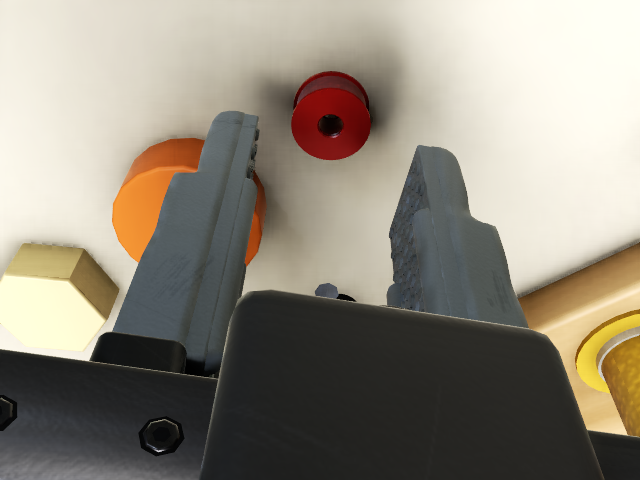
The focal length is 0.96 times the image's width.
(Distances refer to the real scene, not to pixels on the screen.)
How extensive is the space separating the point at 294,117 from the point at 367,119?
0.069ft

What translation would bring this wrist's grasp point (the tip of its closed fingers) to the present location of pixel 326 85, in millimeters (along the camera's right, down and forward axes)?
(0, -28, 18)

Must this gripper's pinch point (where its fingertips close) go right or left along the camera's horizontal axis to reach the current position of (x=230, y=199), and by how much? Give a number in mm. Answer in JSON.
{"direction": "left", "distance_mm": 20}

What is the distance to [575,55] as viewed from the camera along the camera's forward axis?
0.17 metres

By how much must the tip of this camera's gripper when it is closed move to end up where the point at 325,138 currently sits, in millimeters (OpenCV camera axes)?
(-1, -14, 23)

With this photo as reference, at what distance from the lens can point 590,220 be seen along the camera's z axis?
212 mm

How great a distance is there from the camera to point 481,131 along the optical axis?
0.627 ft

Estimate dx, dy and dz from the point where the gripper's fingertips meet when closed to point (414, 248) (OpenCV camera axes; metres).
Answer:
(0.019, 0.018, -0.021)

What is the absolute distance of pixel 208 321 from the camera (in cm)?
9.4

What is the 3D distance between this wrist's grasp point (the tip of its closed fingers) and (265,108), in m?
0.04

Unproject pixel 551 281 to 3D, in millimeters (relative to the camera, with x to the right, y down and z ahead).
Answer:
(87, 16, 230)

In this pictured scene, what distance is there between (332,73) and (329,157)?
0.96 inches

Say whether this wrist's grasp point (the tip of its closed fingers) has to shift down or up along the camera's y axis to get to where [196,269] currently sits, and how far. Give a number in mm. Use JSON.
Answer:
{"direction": "down", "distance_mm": 21}

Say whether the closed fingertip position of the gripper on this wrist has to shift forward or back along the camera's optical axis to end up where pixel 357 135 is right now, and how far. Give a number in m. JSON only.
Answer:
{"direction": "forward", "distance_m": 0.022}

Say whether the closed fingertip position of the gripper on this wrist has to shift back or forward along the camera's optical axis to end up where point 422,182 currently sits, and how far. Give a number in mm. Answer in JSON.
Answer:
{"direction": "back", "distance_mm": 18}

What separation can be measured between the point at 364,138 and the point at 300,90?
24 mm

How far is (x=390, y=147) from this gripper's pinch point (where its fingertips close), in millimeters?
45

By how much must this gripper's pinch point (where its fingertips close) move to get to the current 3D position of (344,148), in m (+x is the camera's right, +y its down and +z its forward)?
(0.005, -0.011, 0.025)

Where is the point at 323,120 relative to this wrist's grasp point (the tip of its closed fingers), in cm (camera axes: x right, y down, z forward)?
(-0.1, -2.0, 2.9)

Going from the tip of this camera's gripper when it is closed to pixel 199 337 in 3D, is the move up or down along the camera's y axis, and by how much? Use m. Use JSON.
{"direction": "down", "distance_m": 0.031}
